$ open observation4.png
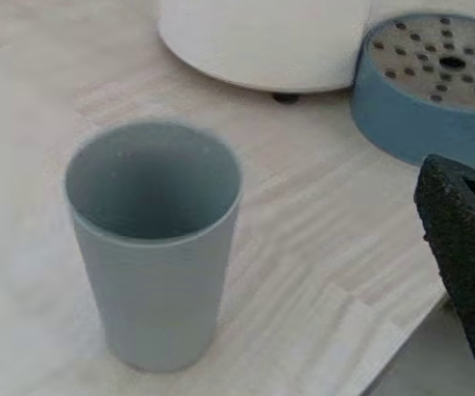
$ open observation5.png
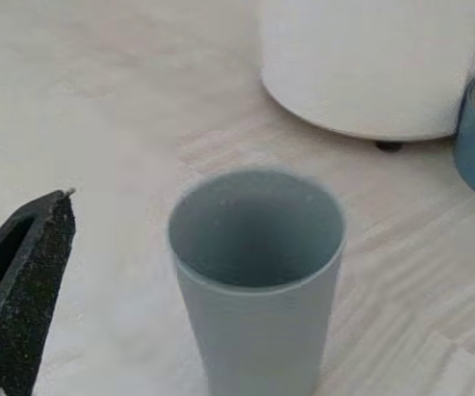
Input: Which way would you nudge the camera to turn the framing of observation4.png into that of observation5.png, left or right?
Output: Left.
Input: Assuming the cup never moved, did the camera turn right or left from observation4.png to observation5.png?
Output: Left.
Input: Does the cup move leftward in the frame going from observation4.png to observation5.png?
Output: No.
